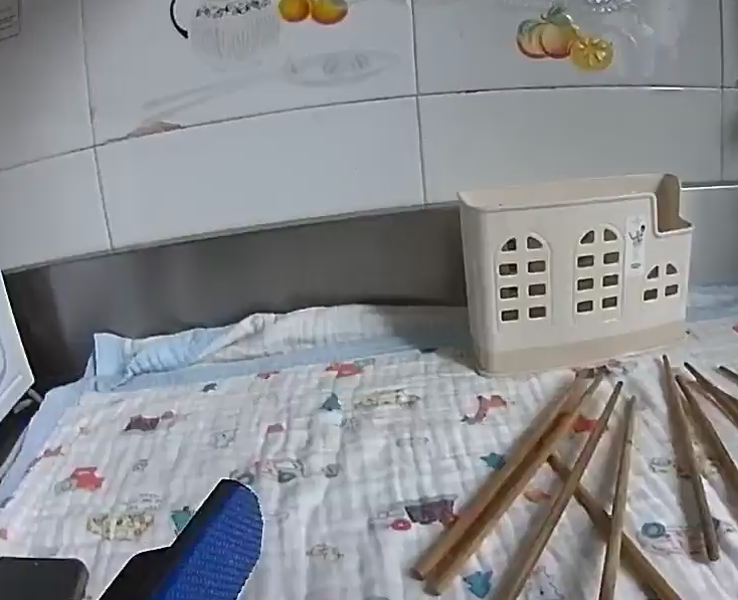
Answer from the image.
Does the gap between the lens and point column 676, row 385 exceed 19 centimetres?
Yes.
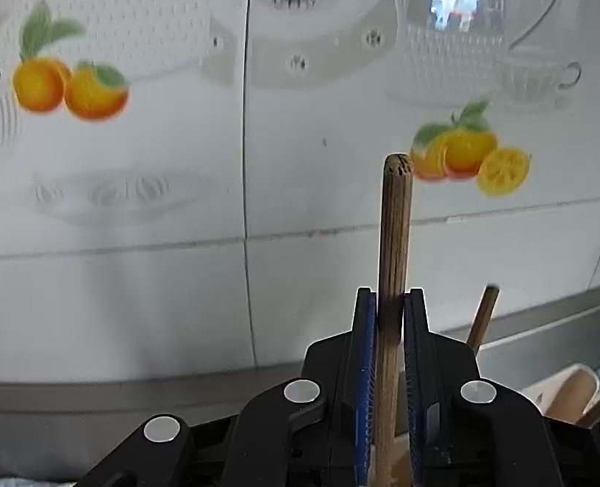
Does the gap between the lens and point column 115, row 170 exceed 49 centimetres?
No.
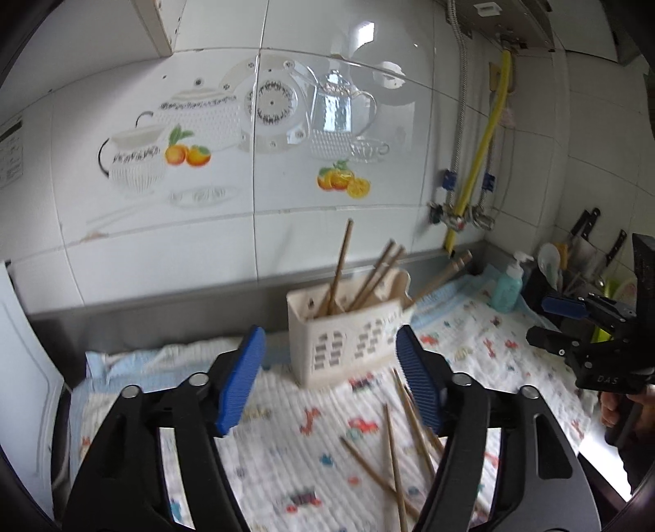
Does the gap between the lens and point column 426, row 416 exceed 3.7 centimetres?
Yes.
